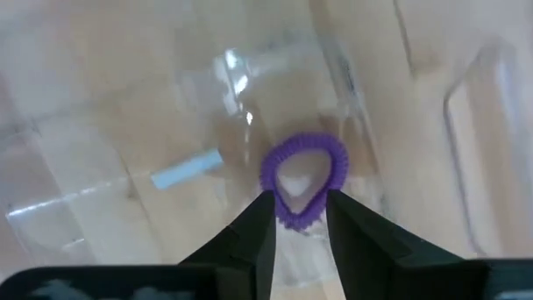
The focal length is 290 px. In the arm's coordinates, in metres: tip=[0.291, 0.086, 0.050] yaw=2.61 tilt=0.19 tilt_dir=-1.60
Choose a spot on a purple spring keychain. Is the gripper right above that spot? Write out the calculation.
Purple spring keychain: pixel (305, 180)
Where the gripper would land: (307, 167)
Error right in the image ≈ -0.001 m
Error up in the image ≈ -0.008 m
Image right, in the arm's axes = (cos(yaw), sin(yaw)) = (cos(2.61), sin(2.61)) = (-0.862, 0.507)
Image up, in the arm's axes = (-sin(yaw), cos(yaw)) = (-0.507, -0.862)
Move = error right × image right + error up × image up = -0.001 × (-0.862, 0.507) + (-0.008) × (-0.507, -0.862) = (0.005, 0.006) m
Target = tip + move = (0.291, 0.086) + (0.005, 0.006) = (0.296, 0.092) m
Length of the move = √(0.005² + 0.006²) = 0.008 m
Lined up (within 0.02 m)? 0.008 < 0.02, so yes
